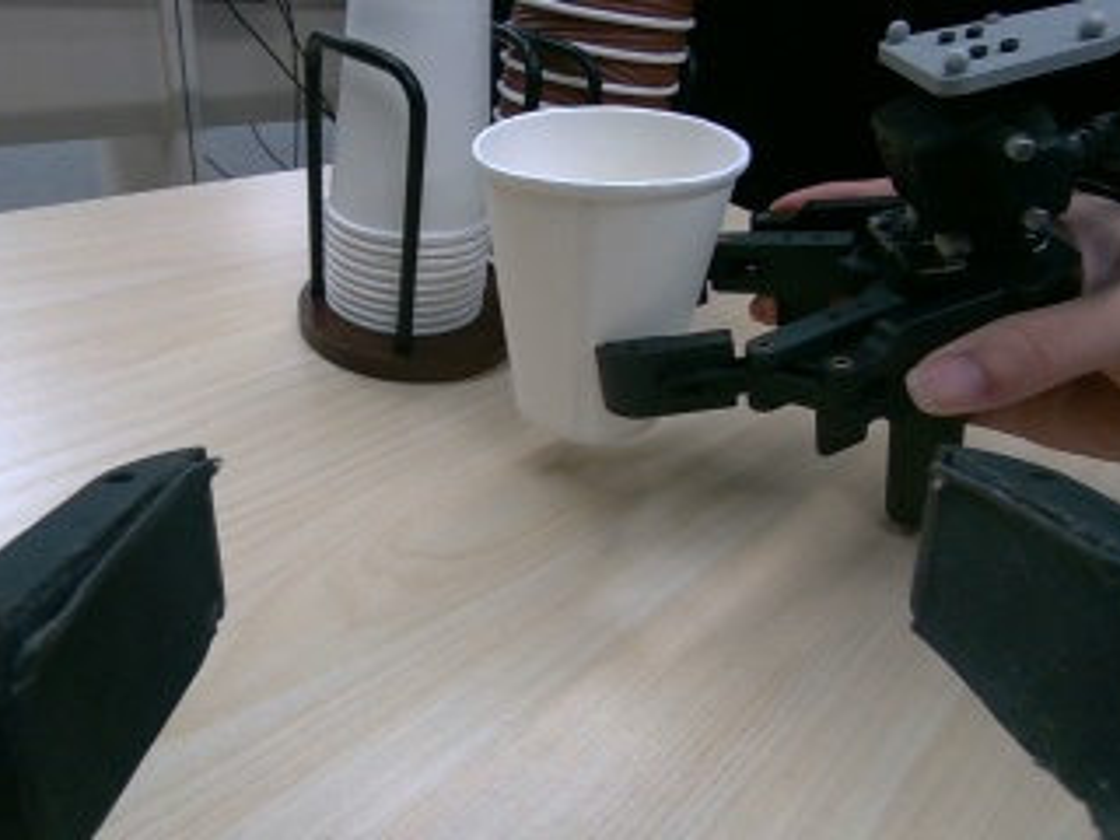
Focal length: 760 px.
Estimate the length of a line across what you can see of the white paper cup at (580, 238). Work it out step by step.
Actual size ~ 11.2 cm
Edge pixels: (520, 408), (627, 108)
Size in pixels = sqrt((627 - 520)**2 + (408 - 108)**2) = 319 px
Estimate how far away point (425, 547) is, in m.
0.25
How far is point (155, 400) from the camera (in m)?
0.30
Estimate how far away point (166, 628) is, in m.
0.08
